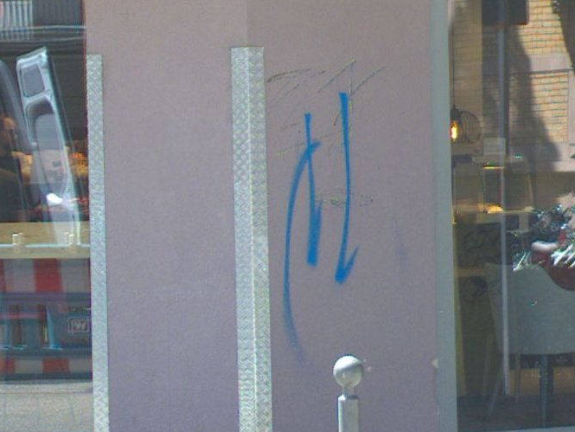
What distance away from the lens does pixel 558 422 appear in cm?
1662

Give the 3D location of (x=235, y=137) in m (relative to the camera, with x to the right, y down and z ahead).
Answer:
(-0.24, -0.36, 13.68)

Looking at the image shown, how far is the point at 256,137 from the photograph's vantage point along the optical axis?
44.7 feet

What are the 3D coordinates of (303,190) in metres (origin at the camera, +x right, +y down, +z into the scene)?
(0.07, -0.11, 13.59)

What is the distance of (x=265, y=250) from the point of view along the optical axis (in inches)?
533

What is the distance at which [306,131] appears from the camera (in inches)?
536

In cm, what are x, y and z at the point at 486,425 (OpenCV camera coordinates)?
(114, 119, 1689)

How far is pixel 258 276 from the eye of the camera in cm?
1363

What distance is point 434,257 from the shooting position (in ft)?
45.6

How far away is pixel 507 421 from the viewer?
14.7 metres

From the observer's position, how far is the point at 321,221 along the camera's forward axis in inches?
539

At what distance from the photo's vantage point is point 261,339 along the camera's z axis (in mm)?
13597
